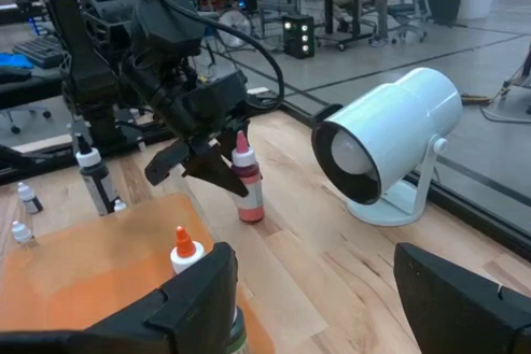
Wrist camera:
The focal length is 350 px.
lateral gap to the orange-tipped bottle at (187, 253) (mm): 76 left
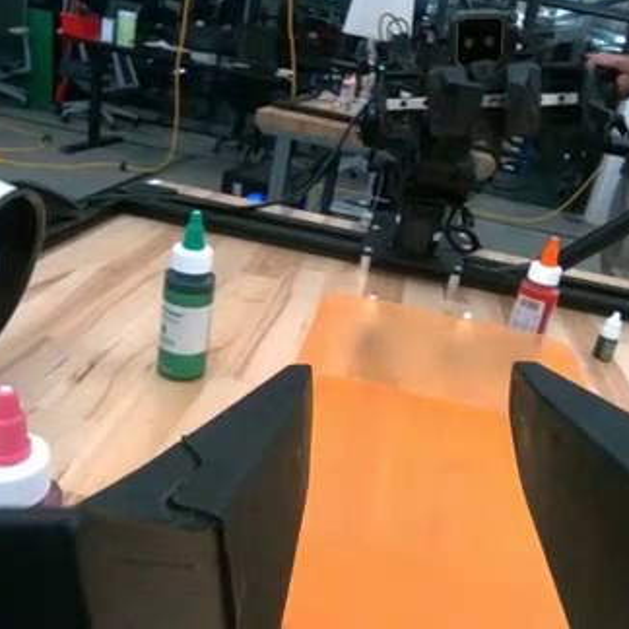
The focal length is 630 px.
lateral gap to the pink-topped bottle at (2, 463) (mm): 128 left
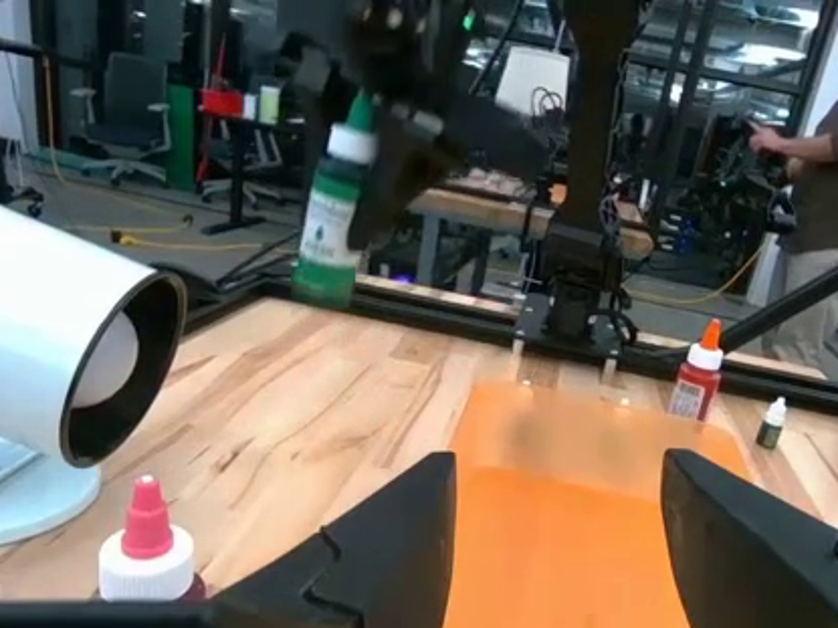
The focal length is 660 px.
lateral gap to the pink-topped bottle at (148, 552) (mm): 124 left
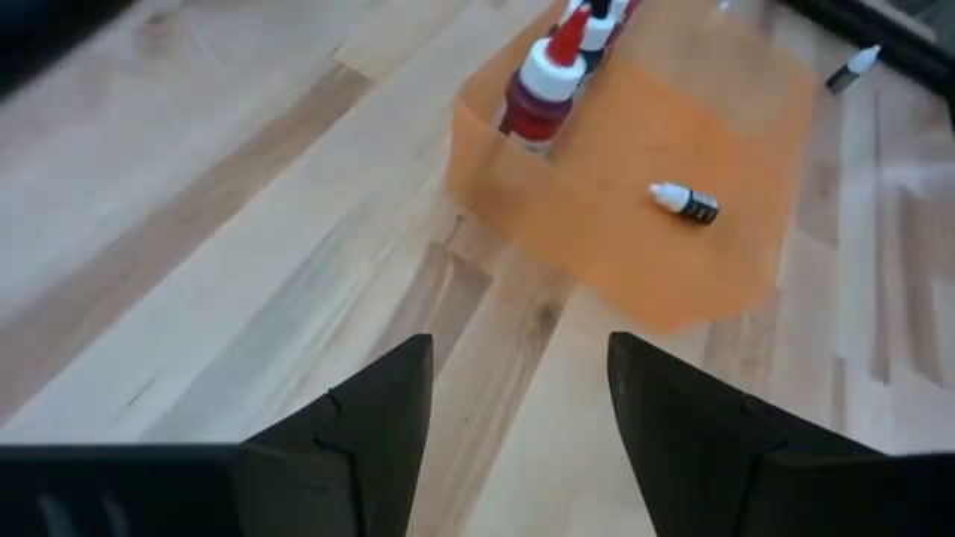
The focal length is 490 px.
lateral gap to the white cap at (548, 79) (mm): 20 right
